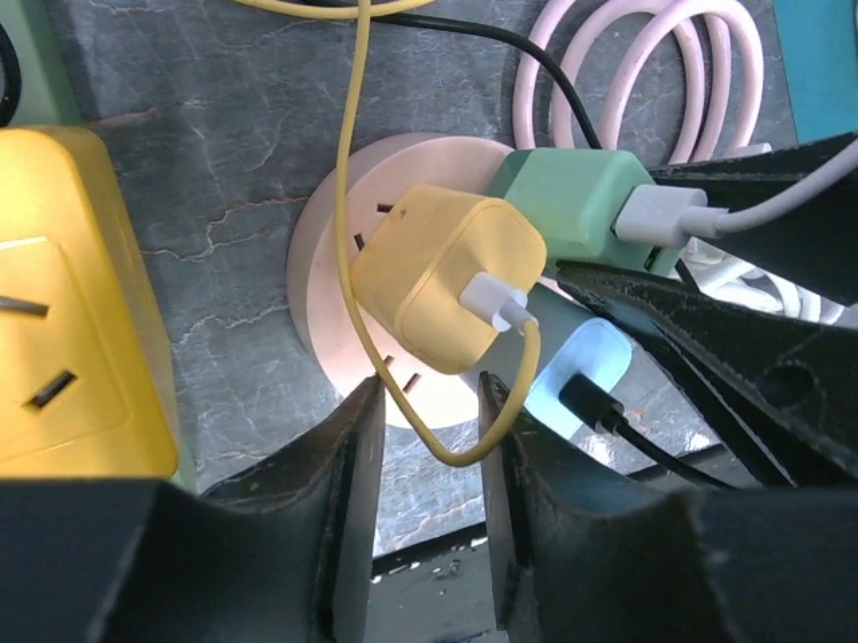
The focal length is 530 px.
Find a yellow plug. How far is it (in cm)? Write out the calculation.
Pixel: (443, 235)
Opposite edges: (396, 338), (496, 198)
Span in the image = √((496 - 396)² + (338 - 198)²) = 172 px
Physical span ≈ 3.9 cm
Distance = focal length × physical span / span in the image = 530 × 3.9 / 172 = 12.0 cm
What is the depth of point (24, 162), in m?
0.068
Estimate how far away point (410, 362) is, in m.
0.175
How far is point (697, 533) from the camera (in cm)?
3.2
